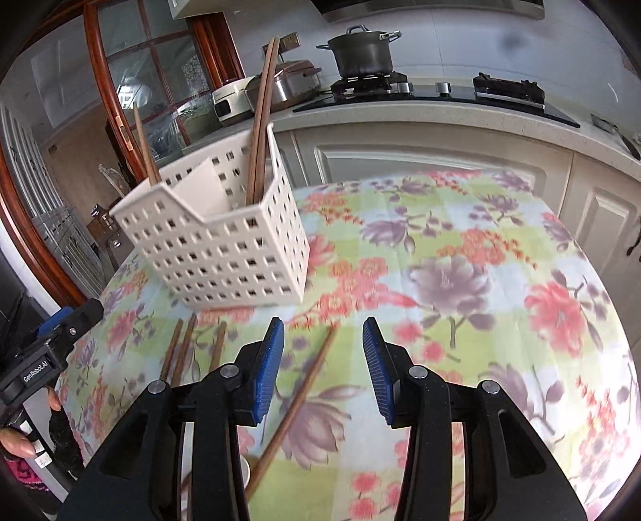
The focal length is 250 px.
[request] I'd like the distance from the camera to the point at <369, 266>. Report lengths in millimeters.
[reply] 245 millimeters.
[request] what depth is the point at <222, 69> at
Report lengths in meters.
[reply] 1.122 meters.
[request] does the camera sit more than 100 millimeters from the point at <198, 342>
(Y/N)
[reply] Y.
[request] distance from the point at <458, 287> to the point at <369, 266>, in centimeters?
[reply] 9.1 centimeters.
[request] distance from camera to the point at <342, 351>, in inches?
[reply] 7.3 inches.
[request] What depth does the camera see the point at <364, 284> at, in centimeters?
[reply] 23.0 centimeters.
